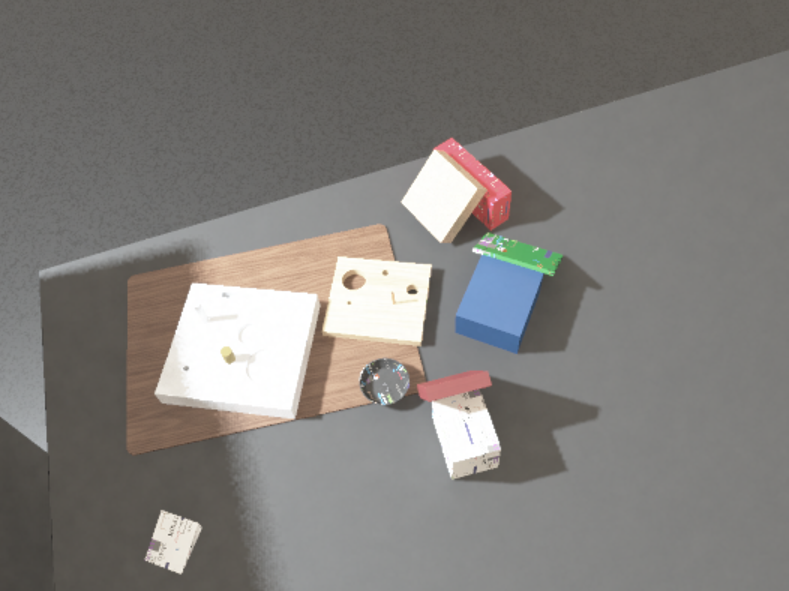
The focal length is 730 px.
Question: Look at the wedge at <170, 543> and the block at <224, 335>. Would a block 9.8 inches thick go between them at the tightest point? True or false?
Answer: False

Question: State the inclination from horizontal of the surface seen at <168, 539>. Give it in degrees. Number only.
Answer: 19

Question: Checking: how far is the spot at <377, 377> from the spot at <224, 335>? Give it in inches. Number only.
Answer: 8.1

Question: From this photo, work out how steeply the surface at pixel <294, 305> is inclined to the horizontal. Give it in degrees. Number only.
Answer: 0

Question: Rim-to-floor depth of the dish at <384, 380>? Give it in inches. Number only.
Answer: 0.5

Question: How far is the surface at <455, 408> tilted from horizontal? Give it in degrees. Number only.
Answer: 0

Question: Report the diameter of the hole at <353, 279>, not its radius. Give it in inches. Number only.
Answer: 1.3

